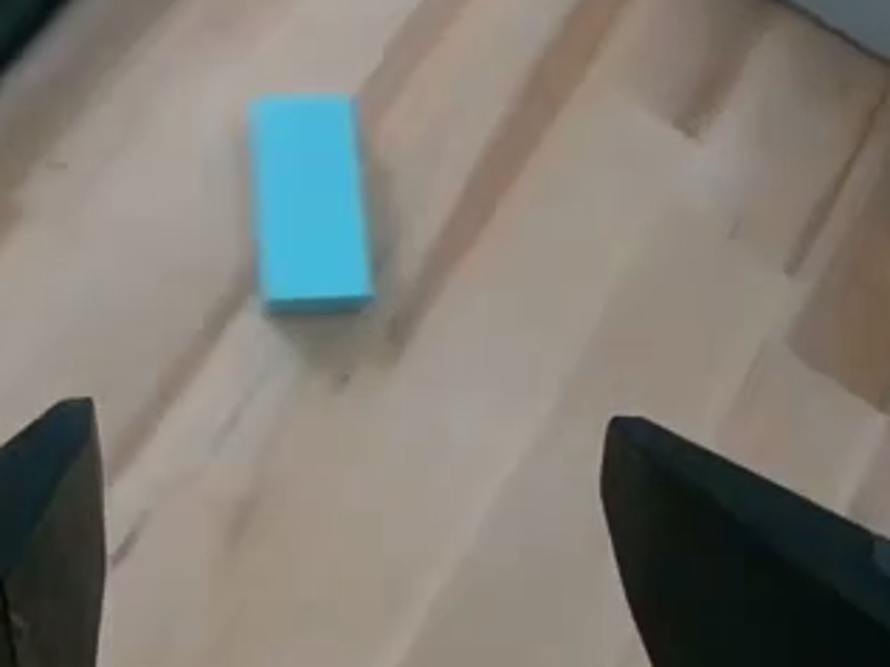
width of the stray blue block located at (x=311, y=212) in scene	3.0 cm.
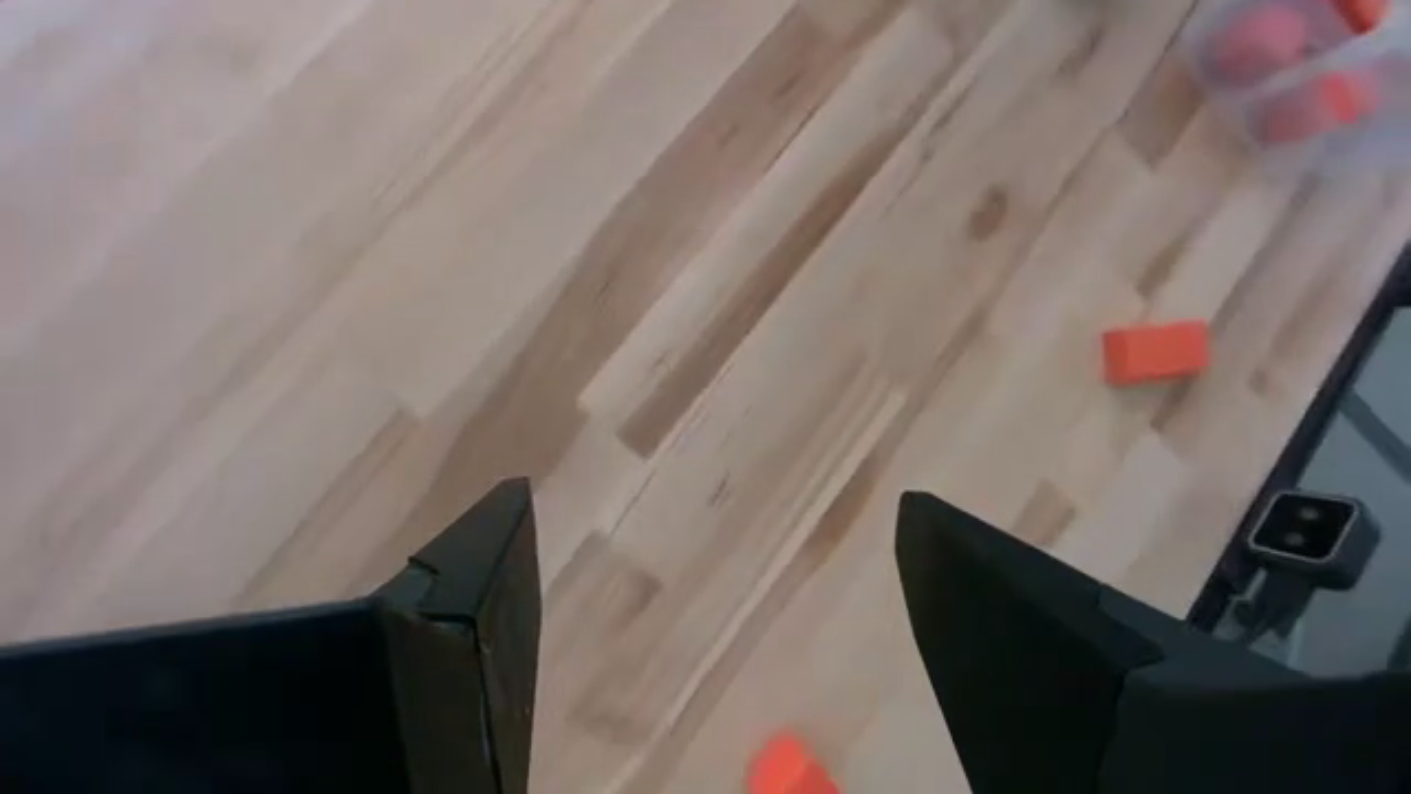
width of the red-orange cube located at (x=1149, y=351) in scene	3.0 cm.
